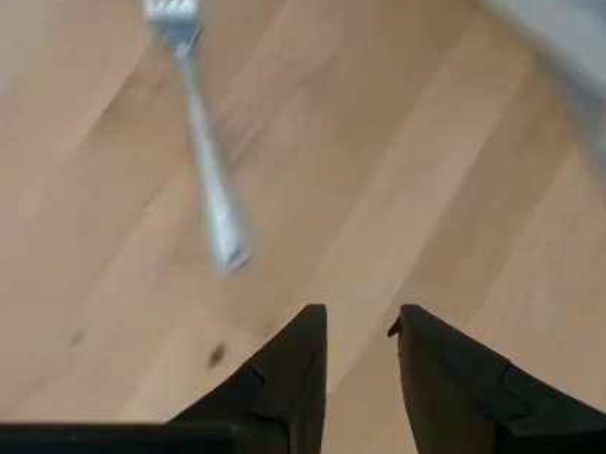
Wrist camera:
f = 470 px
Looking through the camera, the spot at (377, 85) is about 27.4 centimetres away.
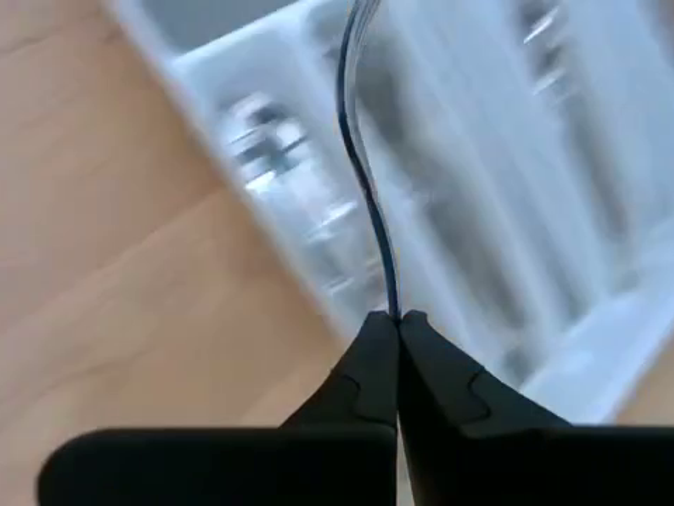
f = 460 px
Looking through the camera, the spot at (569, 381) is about 27.1 centimetres away.
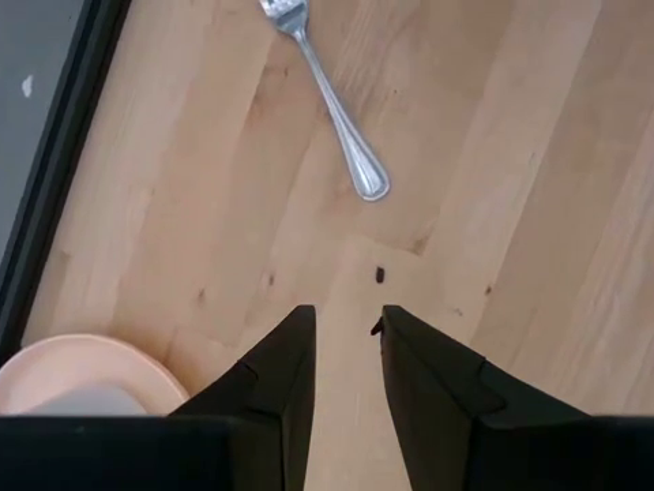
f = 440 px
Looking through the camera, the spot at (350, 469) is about 28.9 centimetres away.
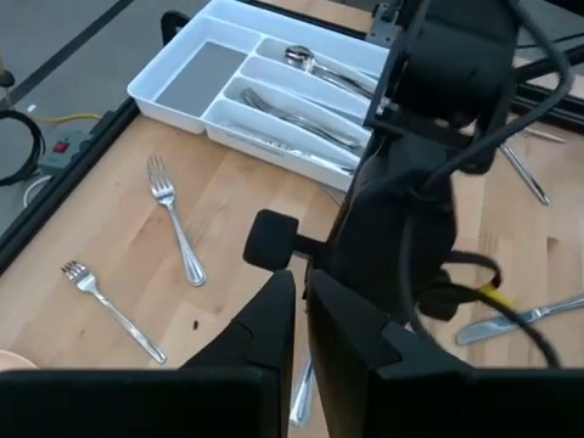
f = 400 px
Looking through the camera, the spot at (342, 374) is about 7.5 centimetres away.
